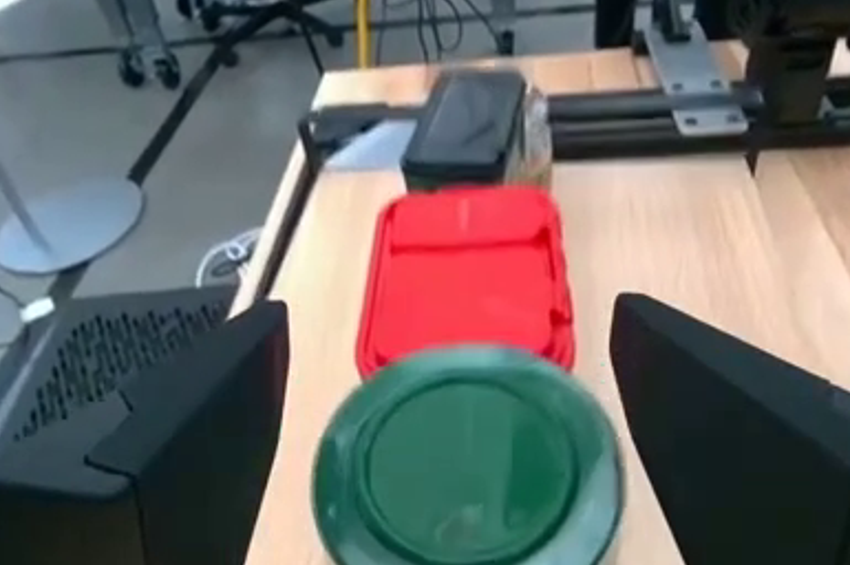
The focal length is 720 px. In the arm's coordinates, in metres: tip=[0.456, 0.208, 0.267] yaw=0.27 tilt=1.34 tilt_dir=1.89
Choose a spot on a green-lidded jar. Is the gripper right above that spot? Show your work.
Green-lidded jar: at (469, 477)
Spot straight below the gripper: (466, 363)
Error right in the picture ≈ -0.002 m
Error up in the picture ≈ -0.017 m
Picture right, in the arm's axes = (cos(yaw), sin(yaw)) = (cos(0.27), sin(0.27)) = (0.964, 0.267)
Picture up, in the arm's axes = (-sin(yaw), cos(yaw)) = (-0.267, 0.964)
Move = error right * picture right + error up * picture up = -0.002 * (0.964, 0.267) + (-0.017) * (-0.267, 0.964) = (0.003, -0.017) m
New position = tip + move = (0.456, 0.208) + (0.003, -0.017) = (0.459, 0.191) m
Length of the move = sqrt(0.003^2 + (-0.017)^2) = 0.017 m
Lined up (within 0.02 m)? 0.017 < 0.02, so yes
